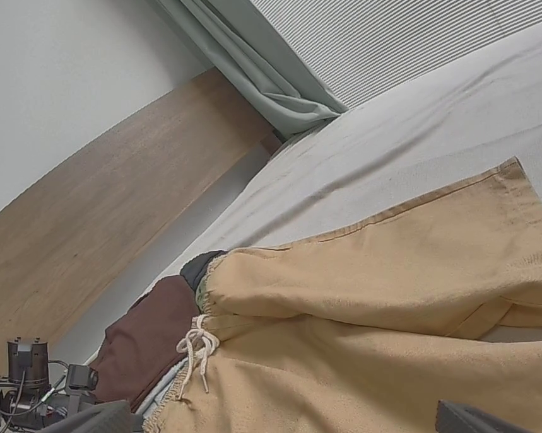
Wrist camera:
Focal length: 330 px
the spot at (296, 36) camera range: 1205mm
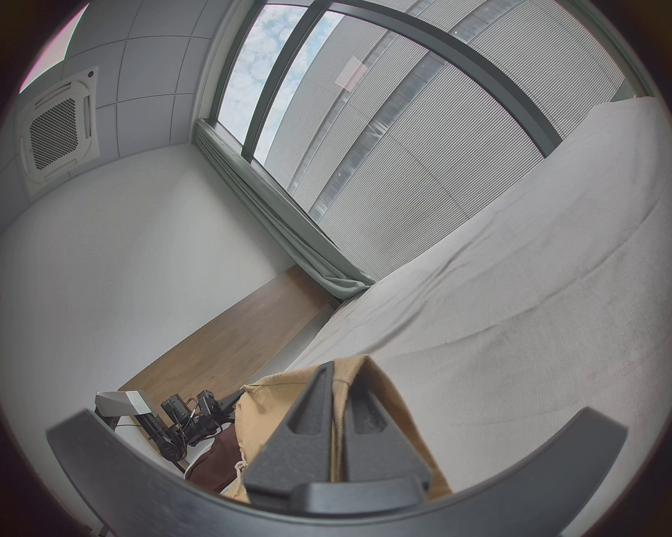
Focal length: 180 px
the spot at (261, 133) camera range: 1266mm
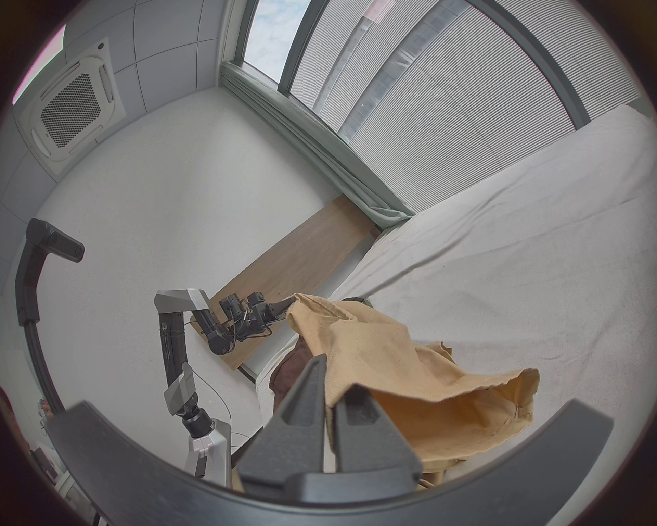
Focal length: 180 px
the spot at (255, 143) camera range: 1307mm
